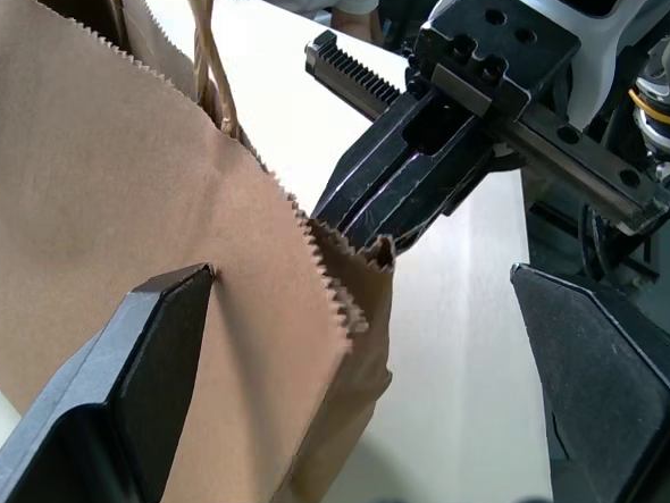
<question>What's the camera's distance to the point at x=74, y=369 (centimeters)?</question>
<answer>Roughly 6.3 cm.</answer>
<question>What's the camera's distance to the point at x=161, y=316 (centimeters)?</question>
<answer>Roughly 7.2 cm.</answer>
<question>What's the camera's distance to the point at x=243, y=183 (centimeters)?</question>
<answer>Roughly 9.7 cm.</answer>
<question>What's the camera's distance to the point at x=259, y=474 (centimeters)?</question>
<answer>Roughly 10.2 cm.</answer>
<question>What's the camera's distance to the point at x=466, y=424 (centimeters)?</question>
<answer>Roughly 22.2 cm.</answer>
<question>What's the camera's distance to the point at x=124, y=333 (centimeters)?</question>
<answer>Roughly 6.9 cm.</answer>
